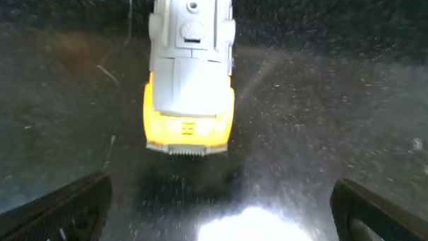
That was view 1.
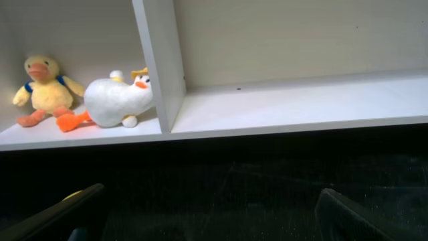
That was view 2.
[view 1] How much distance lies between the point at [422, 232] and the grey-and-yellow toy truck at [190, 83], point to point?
About 10.3 centimeters.
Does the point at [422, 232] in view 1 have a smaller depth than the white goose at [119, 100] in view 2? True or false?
True.
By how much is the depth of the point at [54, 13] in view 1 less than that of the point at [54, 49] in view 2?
24.0 centimeters.
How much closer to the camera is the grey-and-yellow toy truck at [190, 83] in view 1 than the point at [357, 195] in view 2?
17.3 centimeters.
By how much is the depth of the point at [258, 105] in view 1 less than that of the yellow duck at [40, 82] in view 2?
19.7 centimeters.
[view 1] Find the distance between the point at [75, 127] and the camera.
About 17.4 centimeters.
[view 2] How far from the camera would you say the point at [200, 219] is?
About 28.9 centimeters.
